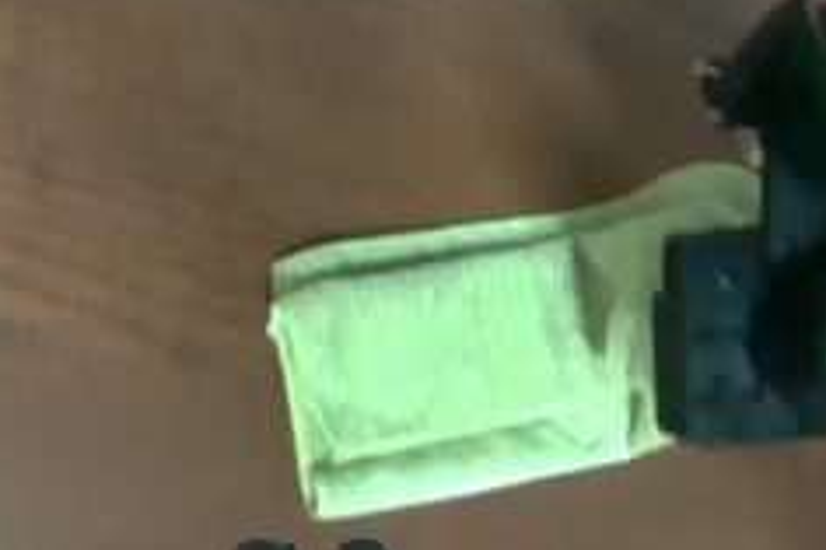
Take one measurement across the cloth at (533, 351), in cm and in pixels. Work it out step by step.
True size ≈ 11.9 cm
Edge pixels: (506, 221), (559, 474)
Apparent size = √((559 − 506)² + (474 − 221)²) = 258 px
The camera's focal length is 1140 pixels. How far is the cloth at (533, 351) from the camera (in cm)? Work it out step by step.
Depth = focal length × true size / apparent size = 1140 × 11.9 / 258 = 52.6 cm
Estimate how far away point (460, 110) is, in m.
0.560
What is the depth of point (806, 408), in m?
0.325
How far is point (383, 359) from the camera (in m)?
0.500
